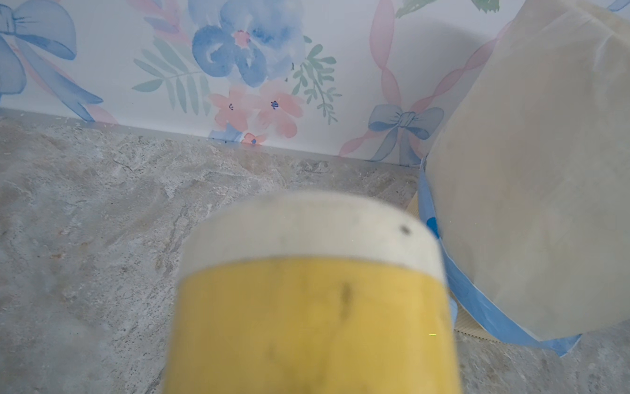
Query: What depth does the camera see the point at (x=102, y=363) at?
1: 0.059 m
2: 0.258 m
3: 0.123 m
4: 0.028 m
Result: 2
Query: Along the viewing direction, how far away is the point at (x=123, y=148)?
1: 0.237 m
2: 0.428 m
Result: 2
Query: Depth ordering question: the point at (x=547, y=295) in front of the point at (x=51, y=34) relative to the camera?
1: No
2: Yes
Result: 2
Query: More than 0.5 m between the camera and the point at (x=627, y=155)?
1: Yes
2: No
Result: 2
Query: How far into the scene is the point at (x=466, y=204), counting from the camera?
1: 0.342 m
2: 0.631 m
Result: 1
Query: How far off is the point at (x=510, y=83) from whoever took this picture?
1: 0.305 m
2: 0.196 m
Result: 1
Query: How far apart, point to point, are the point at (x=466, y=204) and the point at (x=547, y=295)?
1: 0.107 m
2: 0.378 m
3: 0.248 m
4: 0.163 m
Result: 1
